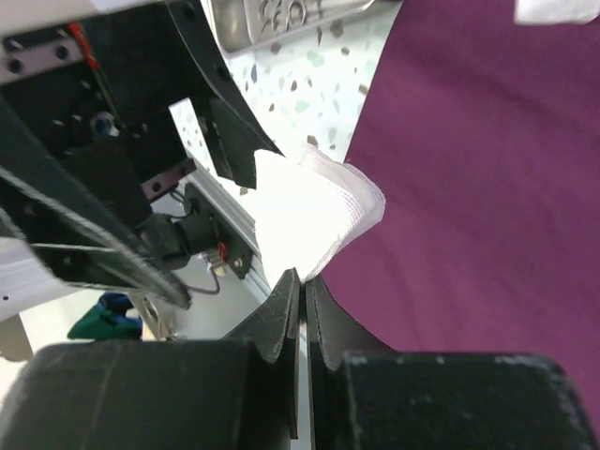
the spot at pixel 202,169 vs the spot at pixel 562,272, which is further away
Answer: the spot at pixel 202,169
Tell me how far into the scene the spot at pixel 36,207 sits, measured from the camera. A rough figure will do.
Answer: 0.16 m
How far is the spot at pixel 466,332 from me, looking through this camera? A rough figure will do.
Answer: 0.33 m
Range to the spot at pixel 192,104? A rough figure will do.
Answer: 0.21 m
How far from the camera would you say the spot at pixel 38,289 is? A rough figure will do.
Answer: 0.44 m
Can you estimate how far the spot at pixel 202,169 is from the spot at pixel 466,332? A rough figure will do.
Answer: 0.47 m
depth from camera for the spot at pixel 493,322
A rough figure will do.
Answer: 0.31 m
